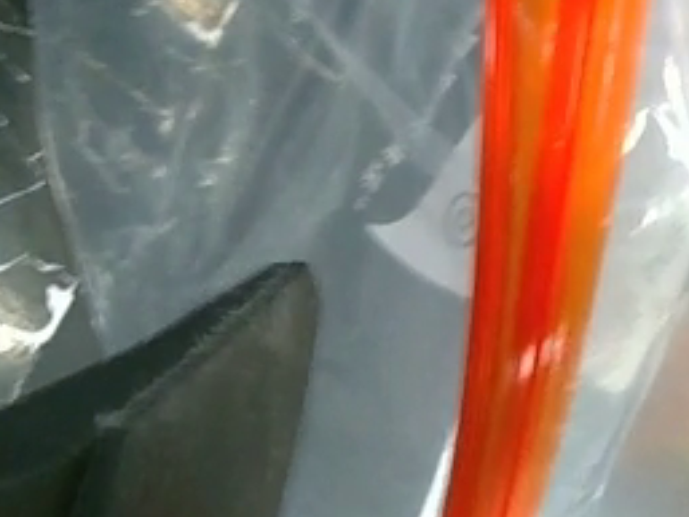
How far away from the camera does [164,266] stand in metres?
0.36

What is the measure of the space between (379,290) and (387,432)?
0.177ft

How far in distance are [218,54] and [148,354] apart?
0.28 meters

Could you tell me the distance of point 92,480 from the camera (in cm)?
8.5

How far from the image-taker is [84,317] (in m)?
0.34

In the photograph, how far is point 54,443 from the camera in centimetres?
8.9

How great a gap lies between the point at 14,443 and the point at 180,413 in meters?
0.02

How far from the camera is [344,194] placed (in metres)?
0.40

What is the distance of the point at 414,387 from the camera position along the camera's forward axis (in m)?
0.42

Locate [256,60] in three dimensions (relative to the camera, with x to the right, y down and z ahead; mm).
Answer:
(-31, -71, 380)

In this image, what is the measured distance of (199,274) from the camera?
367mm

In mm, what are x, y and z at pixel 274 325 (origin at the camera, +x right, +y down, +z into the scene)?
(-8, 8, 133)

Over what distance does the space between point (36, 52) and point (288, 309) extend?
0.736 ft

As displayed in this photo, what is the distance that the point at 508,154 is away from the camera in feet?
0.40

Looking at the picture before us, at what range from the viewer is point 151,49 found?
1.171 feet

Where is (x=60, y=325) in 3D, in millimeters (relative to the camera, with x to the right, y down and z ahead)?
(-83, 19, 340)

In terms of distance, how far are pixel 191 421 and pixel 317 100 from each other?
0.979ft
